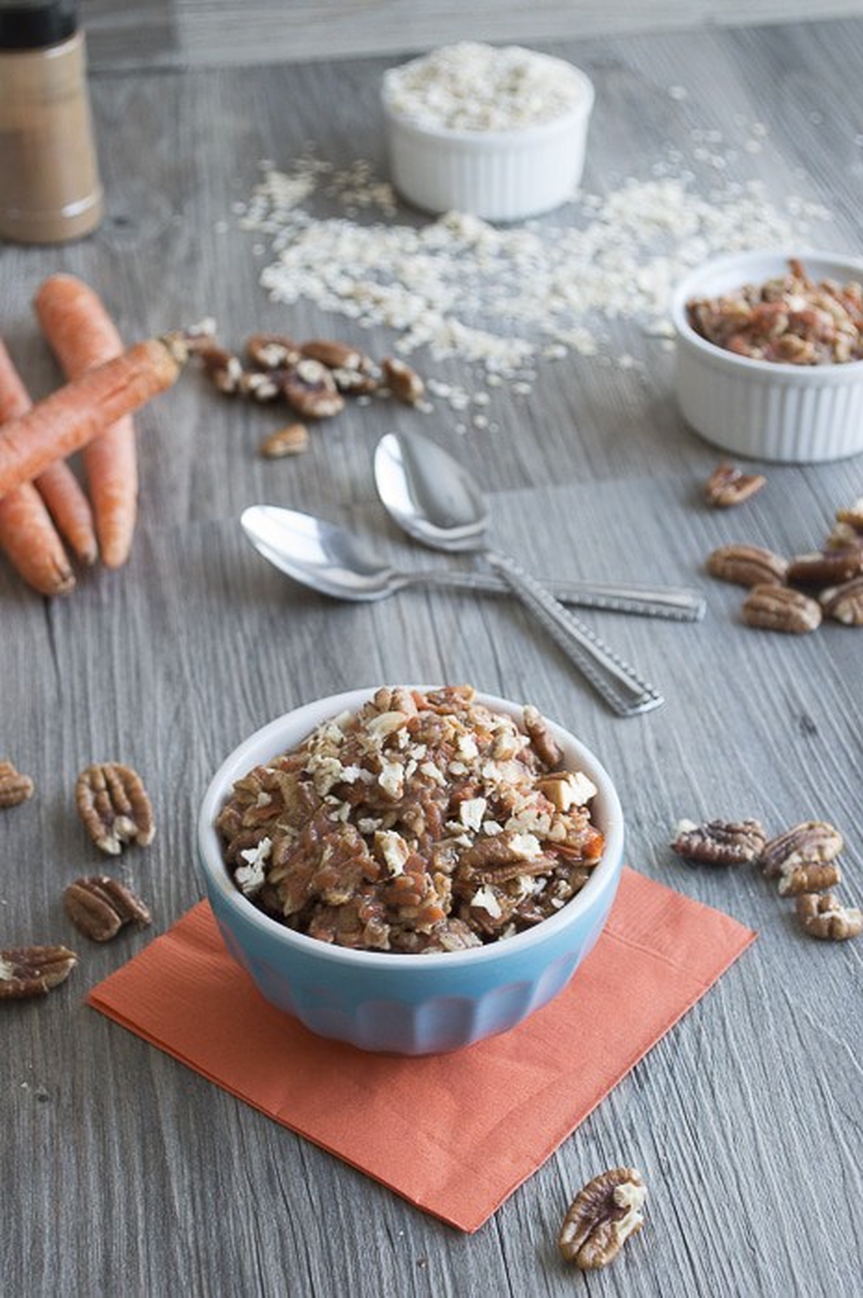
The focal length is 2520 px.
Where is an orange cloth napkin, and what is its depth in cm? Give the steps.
Location: (433, 1098)
Opposite edges: (99, 1009), (745, 947)
Apparent size = √((745 - 99)² + (1009 - 947)²) = 649 px
Actual size ≈ 17.8 cm
Depth = focal length × actual size / apparent size = 2520 × 17.8 / 649 = 69.1 cm
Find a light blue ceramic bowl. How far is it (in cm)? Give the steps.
Location: (407, 981)
Opposite edges: (210, 899), (585, 955)
Apparent size = √((585 - 210)² + (955 - 899)²) = 379 px
Actual size ≈ 9.9 cm
Depth = focal length × actual size / apparent size = 2520 × 9.9 / 379 = 65.8 cm
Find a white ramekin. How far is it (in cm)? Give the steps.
Location: (490, 162)
Opposite edges: (390, 171), (583, 155)
Apparent size = √((583 - 390)² + (171 - 155)²) = 194 px
Actual size ≈ 8.6 cm
Depth = focal length × actual size / apparent size = 2520 × 8.6 / 194 = 111.7 cm
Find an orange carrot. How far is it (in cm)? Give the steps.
Location: (115, 442)
Opposite edges: (67, 275), (127, 558)
Apparent size = √((127 - 67)² + (558 - 275)²) = 289 px
Actual size ≈ 11.4 cm
Depth = focal length × actual size / apparent size = 2520 × 11.4 / 289 = 99.4 cm
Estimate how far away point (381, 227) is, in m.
1.13
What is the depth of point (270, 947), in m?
0.66
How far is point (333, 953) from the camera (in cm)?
64.6
